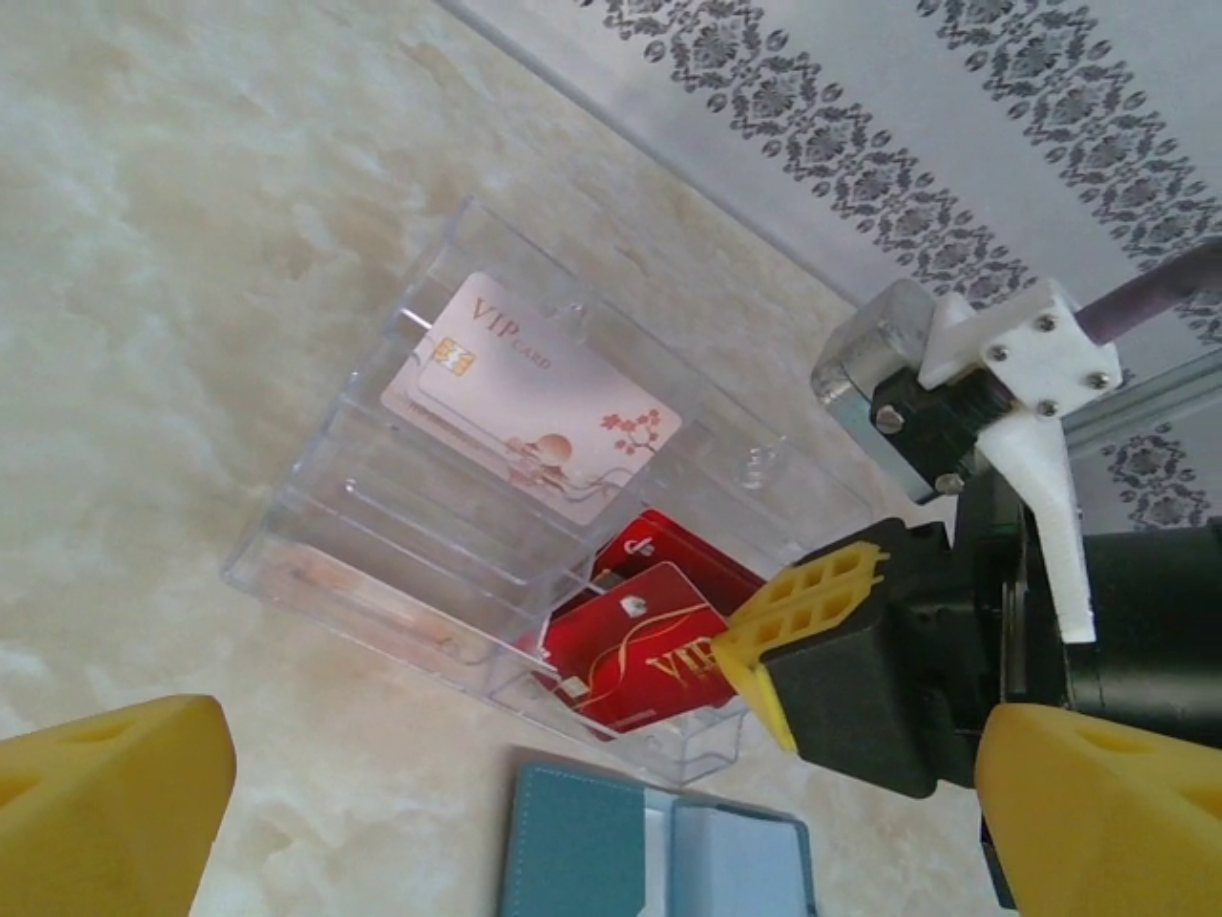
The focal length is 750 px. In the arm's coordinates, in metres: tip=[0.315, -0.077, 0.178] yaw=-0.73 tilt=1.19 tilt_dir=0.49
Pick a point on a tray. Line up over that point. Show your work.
Tray: pixel (344, 501)
Where the gripper would land: (204, 863)
Gap right in the image ≈ 0.014 m
Gap up in the image ≈ 0.117 m
Image right, in the arm's axes = (cos(yaw), sin(yaw)) = (cos(-0.73), sin(-0.73)) = (0.745, -0.667)
Image up, in the arm's axes = (-sin(yaw), cos(yaw)) = (0.667, 0.745)
Move = gap right × image right + gap up × image up = 0.014 × (0.745, -0.667) + 0.117 × (0.667, 0.745) = (0.088, 0.078) m
New position = tip + move = (0.315, -0.077) + (0.088, 0.078) = (0.403, 0.001) m
Length of the move = √(0.088² + 0.078²) = 0.118 m
Already lined up (within 0.02 m)? 0.118 ≥ 0.02, so no
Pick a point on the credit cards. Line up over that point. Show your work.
Credit cards: pixel (640, 650)
Where the gripper would land: (204, 863)
Gap right in the image ≈ 0.097 m
Gap up in the image ≈ 0.064 m
Image right, in the arm's axes = (cos(yaw), sin(yaw)) = (cos(-0.73), sin(-0.73)) = (0.745, -0.667)
Image up, in the arm's axes = (-sin(yaw), cos(yaw)) = (0.667, 0.745)
Move = gap right × image right + gap up × image up = 0.097 × (0.745, -0.667) + 0.064 × (0.667, 0.745) = (0.115, -0.017) m
New position = tip + move = (0.315, -0.077) + (0.115, -0.017) = (0.430, -0.094) m
Length of the move = √(0.115² + (-0.017)²) = 0.116 m
Already lined up (within 0.02 m)? 0.116 ≥ 0.02, so no
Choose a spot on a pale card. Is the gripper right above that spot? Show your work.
Pale card: pixel (526, 402)
Where the gripper would land: (204, 863)
Gap right in the image ≈ 0.041 m
Gap up in the image ≈ 0.132 m
Image right, in the arm's axes = (cos(yaw), sin(yaw)) = (cos(-0.73), sin(-0.73)) = (0.745, -0.667)
Image up, in the arm's axes = (-sin(yaw), cos(yaw)) = (0.667, 0.745)
Move = gap right × image right + gap up × image up = 0.041 × (0.745, -0.667) + 0.132 × (0.667, 0.745) = (0.119, 0.071) m
New position = tip + move = (0.315, -0.077) + (0.119, 0.071) = (0.434, -0.006) m
Length of the move = √(0.119² + 0.071²) = 0.139 m
Lined up (within 0.02 m)? 0.139 ≥ 0.02, so no
